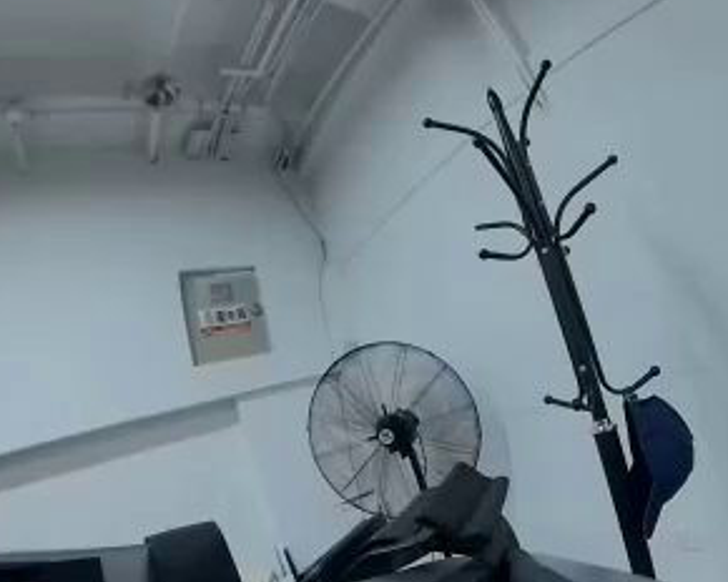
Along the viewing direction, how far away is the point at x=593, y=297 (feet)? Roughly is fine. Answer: about 4 feet
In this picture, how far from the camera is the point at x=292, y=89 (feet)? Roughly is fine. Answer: about 9 feet
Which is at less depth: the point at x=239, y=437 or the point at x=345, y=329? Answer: the point at x=239, y=437
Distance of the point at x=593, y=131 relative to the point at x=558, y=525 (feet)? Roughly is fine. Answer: about 6 feet
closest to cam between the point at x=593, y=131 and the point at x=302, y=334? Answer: the point at x=593, y=131
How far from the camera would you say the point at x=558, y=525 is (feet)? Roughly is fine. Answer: about 4 feet
